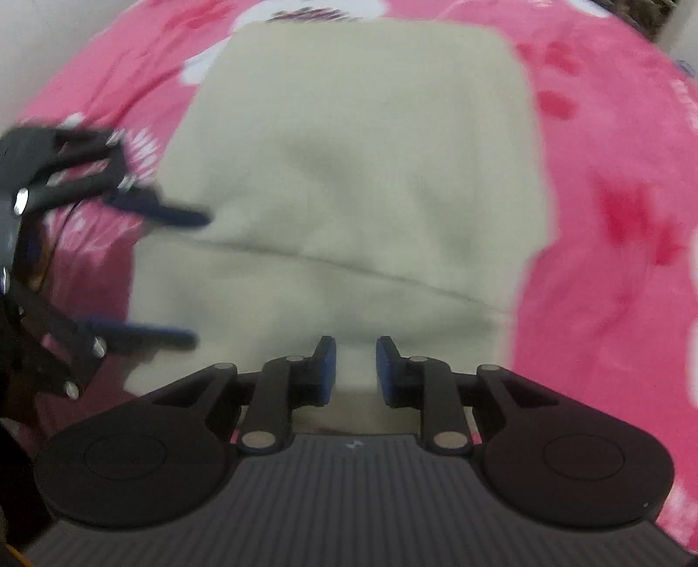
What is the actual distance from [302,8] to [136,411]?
475 mm

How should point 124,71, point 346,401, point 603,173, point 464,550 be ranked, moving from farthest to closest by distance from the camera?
point 124,71 > point 603,173 > point 346,401 > point 464,550

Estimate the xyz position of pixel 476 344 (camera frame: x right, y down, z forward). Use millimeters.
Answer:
(65, 31, 162)

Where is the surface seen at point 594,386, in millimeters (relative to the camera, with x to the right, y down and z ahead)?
(165, 69, 171)

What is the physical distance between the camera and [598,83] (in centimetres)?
26.4

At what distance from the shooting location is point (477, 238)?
0.567 feet

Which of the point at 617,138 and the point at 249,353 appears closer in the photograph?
the point at 249,353

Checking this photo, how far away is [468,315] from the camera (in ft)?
0.540

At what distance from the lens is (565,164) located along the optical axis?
22.7 cm

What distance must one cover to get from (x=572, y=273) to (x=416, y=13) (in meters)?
0.361

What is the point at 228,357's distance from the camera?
163mm

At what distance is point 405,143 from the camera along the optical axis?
6.62 inches

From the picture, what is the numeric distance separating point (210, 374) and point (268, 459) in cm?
4.1

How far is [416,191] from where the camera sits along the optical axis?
0.172m

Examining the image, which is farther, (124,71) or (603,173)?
(124,71)

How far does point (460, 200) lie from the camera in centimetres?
17.6

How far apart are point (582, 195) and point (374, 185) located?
187mm

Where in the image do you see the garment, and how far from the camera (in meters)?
(358,175), 0.169 meters
